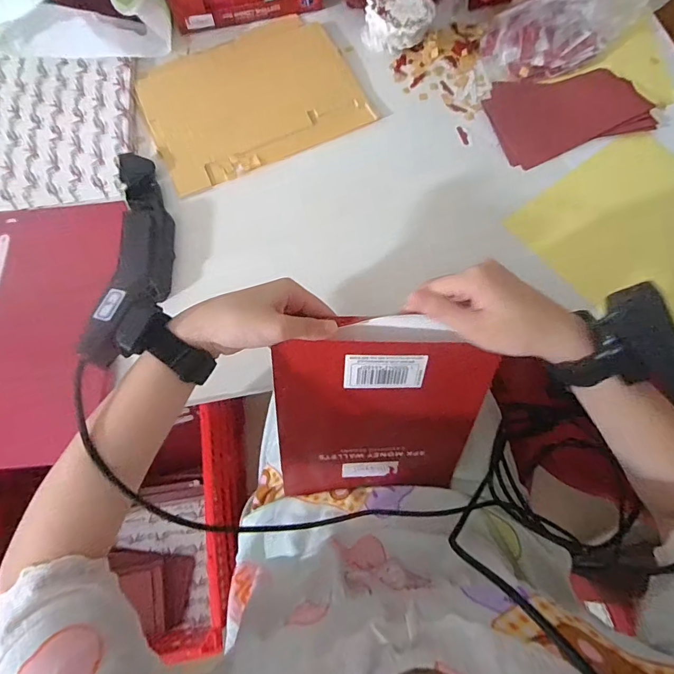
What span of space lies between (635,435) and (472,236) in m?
0.25

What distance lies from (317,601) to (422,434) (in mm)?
191

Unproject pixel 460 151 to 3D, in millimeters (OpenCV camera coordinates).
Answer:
(147, -220, 496)

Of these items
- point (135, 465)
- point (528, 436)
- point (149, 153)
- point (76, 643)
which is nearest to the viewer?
point (76, 643)

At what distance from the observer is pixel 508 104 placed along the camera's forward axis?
1.652 feet

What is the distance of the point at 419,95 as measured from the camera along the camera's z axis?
531 mm

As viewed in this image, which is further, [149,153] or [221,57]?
[221,57]

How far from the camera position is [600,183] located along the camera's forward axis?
46.5cm

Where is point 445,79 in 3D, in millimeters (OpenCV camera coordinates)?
(140, -331, 537)

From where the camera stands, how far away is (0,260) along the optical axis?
456 millimetres

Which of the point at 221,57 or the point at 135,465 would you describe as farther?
the point at 221,57

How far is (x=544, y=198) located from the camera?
1.524 feet

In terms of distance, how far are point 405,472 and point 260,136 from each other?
434 millimetres

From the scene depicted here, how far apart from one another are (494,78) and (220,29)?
375mm

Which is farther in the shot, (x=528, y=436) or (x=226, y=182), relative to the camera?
(x=528, y=436)

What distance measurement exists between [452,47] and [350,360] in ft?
1.54

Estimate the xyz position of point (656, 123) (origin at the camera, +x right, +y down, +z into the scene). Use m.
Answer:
(0.376, -0.251, 0.492)

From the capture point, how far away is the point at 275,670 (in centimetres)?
24.7

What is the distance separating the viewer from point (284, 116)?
518mm

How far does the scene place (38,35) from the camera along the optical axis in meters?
0.51

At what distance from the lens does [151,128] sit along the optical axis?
1.688 ft

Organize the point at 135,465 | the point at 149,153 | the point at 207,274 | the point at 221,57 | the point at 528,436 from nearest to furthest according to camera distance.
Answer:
1. the point at 135,465
2. the point at 207,274
3. the point at 149,153
4. the point at 221,57
5. the point at 528,436

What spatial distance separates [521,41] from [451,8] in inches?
5.32
